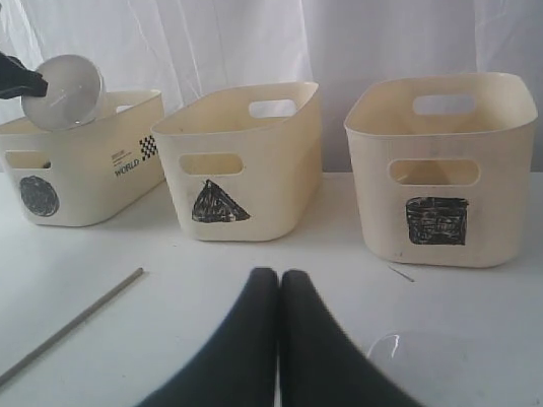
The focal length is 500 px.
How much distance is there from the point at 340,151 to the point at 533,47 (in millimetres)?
317

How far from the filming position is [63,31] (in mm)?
934

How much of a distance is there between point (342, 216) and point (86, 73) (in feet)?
1.353

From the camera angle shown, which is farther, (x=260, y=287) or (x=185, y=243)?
(x=185, y=243)

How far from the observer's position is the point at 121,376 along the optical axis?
44.9cm

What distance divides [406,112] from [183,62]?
16.07 inches

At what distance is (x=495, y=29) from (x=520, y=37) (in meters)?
0.033

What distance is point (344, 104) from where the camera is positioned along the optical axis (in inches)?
31.19

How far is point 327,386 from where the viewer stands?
6.9 centimetres

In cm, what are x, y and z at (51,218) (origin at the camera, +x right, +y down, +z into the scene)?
(-32.7, 2.2, 75.5)

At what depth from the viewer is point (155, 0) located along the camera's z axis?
2.731 feet

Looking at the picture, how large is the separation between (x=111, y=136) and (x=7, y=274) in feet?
0.740

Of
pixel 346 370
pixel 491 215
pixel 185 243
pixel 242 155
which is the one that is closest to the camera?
pixel 346 370

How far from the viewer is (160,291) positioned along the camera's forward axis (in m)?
0.559

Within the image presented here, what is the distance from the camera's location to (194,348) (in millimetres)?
466

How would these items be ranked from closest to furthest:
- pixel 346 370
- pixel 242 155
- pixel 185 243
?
pixel 346 370 < pixel 242 155 < pixel 185 243

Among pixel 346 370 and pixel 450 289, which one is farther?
pixel 450 289

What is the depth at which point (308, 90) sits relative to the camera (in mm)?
734

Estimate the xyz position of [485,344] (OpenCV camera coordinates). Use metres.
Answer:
(0.173, 0.113, 0.414)

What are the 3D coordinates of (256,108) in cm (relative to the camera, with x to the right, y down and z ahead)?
(-2.5, -15.5, 80.2)

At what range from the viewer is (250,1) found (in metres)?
0.772

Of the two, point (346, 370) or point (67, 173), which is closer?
point (346, 370)

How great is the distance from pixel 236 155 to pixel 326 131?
0.284 metres
